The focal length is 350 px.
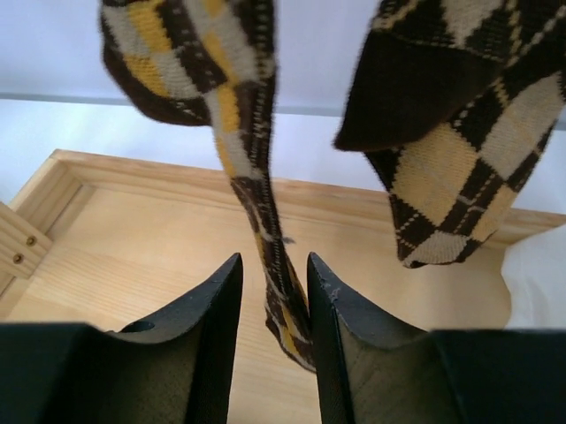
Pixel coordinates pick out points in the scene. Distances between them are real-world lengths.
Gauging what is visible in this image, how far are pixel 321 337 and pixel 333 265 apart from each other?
22.0 centimetres

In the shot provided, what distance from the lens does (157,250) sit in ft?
1.19

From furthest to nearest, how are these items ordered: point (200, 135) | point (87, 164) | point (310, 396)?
point (200, 135), point (87, 164), point (310, 396)

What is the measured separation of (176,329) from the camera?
2.97 inches

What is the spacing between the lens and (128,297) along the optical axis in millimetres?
335

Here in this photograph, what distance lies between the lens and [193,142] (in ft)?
1.51

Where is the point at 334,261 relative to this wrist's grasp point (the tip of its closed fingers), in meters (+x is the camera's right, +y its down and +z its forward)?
(0.053, 0.024, 0.182)

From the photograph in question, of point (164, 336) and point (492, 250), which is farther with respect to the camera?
point (492, 250)

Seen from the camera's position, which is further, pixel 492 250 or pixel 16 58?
pixel 16 58

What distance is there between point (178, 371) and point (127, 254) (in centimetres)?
33.6

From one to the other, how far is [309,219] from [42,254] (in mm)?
291

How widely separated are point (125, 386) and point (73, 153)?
0.42 meters

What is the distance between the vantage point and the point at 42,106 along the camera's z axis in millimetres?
553

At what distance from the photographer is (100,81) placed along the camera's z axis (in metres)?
0.54

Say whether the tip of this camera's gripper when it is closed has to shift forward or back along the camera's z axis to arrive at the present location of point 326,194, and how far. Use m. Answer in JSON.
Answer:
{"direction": "forward", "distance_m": 0.172}

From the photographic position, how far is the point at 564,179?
0.36 m

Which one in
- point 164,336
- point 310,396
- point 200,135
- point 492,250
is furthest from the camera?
point 200,135

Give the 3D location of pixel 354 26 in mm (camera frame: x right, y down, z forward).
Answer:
(80, -212, 387)

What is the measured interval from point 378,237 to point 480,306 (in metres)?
0.10

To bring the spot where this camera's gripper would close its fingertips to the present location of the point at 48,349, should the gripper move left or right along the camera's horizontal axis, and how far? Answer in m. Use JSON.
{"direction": "left", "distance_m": 0.019}

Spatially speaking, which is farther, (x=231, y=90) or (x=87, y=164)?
(x=87, y=164)

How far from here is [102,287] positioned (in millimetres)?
345

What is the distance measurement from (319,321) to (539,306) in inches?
9.47

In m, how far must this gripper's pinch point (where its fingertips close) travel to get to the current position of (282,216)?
0.22

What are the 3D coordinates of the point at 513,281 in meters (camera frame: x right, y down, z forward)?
(0.190, 0.055, 0.283)

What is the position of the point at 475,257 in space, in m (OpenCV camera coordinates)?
(0.177, 0.039, 0.316)

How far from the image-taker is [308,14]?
388 mm
